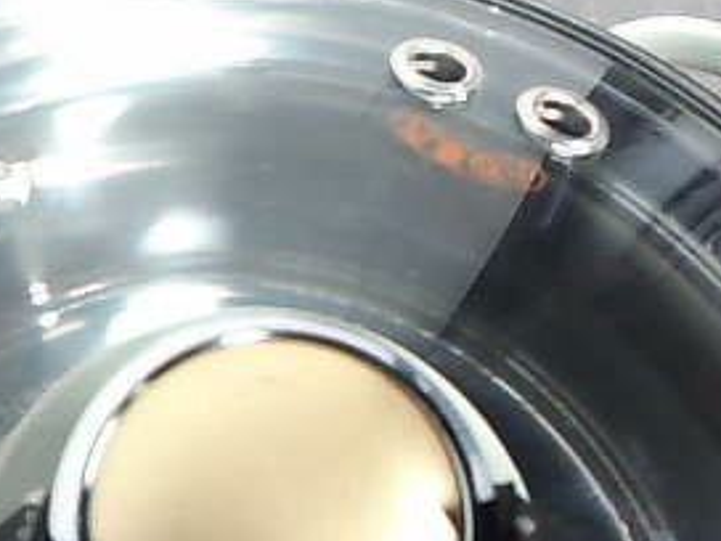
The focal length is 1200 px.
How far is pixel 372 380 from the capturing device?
120 millimetres

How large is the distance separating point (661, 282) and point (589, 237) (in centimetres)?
1.5

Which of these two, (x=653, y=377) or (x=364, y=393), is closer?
(x=364, y=393)

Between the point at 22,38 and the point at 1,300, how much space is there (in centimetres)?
4.8

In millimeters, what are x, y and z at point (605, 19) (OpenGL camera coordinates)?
(81, 83, -410)

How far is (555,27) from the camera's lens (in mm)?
234

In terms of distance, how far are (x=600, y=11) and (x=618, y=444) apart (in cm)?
21.8

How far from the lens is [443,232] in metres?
0.23

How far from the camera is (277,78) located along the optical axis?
223 mm

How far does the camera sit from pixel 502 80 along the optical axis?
227 mm

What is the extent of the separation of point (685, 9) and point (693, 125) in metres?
0.21

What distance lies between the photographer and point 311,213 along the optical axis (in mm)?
232

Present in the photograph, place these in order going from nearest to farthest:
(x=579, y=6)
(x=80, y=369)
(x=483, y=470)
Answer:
(x=483, y=470)
(x=80, y=369)
(x=579, y=6)

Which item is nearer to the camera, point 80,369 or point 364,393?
point 364,393

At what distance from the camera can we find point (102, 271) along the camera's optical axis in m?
0.23

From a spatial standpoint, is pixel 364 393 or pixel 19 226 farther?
pixel 19 226

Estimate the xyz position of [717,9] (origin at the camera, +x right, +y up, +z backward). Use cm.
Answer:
(12.0, 8.8, -41.9)

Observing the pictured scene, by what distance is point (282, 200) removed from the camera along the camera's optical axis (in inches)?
9.07

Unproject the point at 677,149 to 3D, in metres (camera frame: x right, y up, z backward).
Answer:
(0.057, 0.022, -0.223)

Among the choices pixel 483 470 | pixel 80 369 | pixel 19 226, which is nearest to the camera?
pixel 483 470

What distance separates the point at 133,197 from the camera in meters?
0.22

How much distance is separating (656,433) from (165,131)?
0.349 ft

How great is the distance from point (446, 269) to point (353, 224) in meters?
0.02
